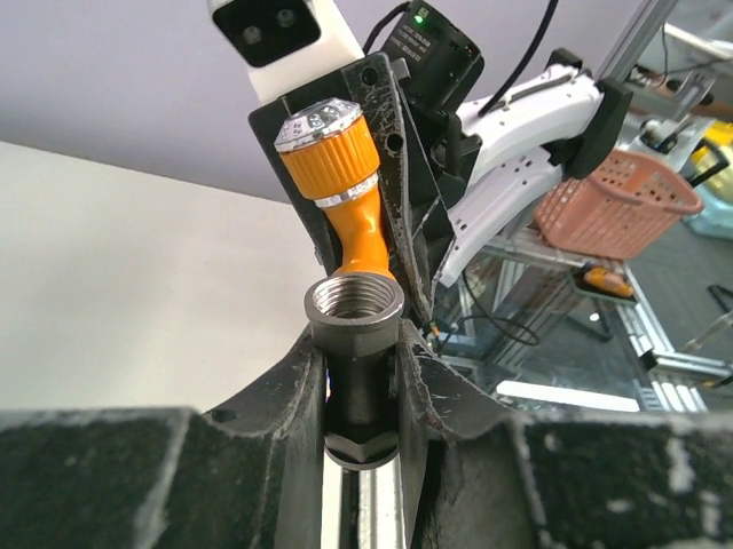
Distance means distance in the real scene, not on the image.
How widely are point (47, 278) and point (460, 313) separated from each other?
59.7cm

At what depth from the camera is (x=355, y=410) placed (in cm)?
11.7

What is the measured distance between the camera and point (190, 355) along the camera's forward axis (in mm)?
553

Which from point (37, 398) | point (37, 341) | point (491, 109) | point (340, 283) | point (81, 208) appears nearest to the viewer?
point (340, 283)

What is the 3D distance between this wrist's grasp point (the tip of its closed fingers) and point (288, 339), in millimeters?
478

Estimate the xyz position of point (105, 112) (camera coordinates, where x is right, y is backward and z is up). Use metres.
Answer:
(-0.440, -0.736, 0.272)

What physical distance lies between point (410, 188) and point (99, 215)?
0.616 m

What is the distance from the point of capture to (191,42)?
0.660m

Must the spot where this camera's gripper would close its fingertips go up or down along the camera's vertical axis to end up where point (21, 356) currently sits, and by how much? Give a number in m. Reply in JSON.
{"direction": "down", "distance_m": 0.072}

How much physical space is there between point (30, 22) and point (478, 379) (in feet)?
2.741

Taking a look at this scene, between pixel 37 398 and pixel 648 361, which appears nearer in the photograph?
pixel 37 398

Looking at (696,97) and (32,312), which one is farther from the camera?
(696,97)

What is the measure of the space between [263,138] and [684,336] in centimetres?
250.4

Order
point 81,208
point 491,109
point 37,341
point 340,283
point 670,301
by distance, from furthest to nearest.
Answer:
1. point 670,301
2. point 81,208
3. point 37,341
4. point 491,109
5. point 340,283

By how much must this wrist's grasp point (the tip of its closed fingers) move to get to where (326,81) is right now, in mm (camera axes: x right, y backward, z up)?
(-18, -59, 109)

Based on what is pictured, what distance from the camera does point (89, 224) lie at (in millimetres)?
650

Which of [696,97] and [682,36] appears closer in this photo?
[682,36]

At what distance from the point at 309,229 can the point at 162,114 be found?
675 mm

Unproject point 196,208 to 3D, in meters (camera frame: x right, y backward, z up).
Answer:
(-0.286, -0.733, 0.110)

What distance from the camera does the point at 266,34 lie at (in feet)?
0.672

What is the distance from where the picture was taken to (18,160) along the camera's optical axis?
69.8 centimetres

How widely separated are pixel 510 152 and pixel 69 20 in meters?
0.657

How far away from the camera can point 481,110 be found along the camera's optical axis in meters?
0.404

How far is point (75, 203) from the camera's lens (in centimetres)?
66.9

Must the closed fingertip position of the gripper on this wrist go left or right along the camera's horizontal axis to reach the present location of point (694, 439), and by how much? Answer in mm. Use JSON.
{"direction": "right", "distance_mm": 27}

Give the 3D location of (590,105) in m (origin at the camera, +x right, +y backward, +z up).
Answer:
(0.221, -0.442, 0.170)

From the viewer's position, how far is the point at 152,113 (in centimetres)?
73.8
